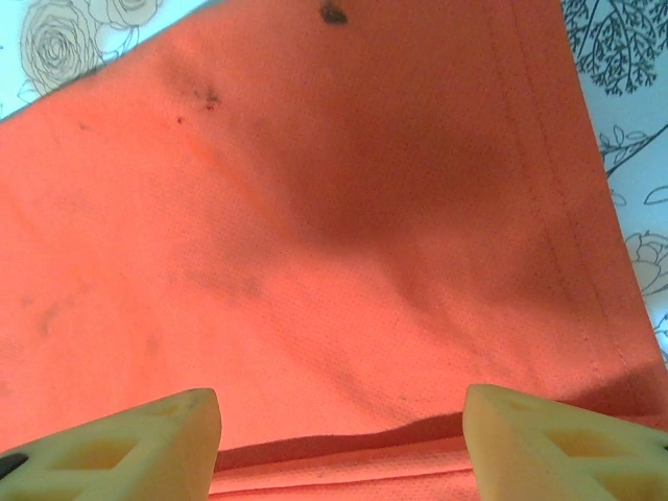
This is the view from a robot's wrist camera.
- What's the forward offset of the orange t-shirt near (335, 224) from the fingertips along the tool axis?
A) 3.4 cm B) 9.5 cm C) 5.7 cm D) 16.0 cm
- C)
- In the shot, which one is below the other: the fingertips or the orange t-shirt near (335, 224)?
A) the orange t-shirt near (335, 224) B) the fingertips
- B)
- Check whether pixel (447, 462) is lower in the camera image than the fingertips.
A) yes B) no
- A)
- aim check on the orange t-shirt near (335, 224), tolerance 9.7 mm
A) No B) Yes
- A)
